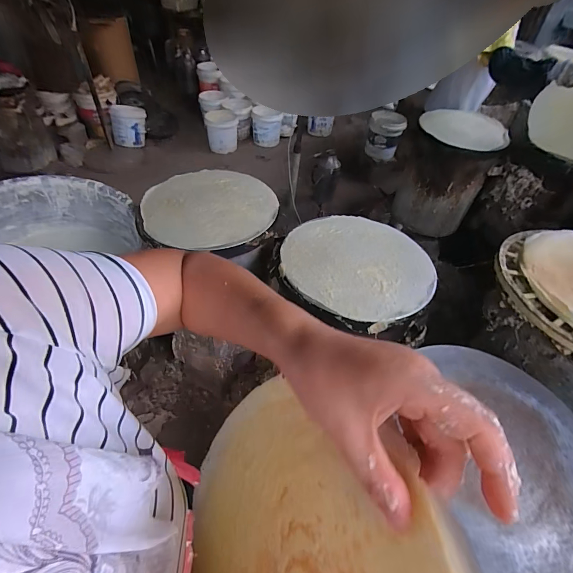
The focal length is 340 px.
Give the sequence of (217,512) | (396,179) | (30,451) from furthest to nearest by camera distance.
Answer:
(396,179), (217,512), (30,451)

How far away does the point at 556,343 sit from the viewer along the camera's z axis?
0.62 m

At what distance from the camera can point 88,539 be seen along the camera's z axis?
0.610ft

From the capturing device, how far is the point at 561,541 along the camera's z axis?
0.46m

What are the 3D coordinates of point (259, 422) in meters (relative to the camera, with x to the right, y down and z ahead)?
(-0.026, 0.131, 0.331)

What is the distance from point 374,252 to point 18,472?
774 millimetres

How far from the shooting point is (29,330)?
190 millimetres

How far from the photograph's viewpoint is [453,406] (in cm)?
15.6

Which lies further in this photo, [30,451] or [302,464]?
[302,464]

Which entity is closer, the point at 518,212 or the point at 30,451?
the point at 30,451

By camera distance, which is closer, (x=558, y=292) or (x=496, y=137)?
(x=558, y=292)

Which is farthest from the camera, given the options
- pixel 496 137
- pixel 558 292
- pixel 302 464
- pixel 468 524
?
pixel 496 137

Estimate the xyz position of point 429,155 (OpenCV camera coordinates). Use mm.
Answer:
(627, -573, 1498)

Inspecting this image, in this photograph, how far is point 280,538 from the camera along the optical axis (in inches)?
10.17

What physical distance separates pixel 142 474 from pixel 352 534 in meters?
0.14

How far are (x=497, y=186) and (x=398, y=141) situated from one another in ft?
3.61

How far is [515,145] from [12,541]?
5.991 ft

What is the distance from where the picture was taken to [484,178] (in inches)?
59.56

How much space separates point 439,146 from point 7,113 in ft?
7.98

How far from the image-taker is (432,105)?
1642mm

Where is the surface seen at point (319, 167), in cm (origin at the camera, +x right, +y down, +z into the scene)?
(21.5, -78.5, 226.4)

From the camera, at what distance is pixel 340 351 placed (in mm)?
192

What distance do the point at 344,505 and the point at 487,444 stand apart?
3.89 inches
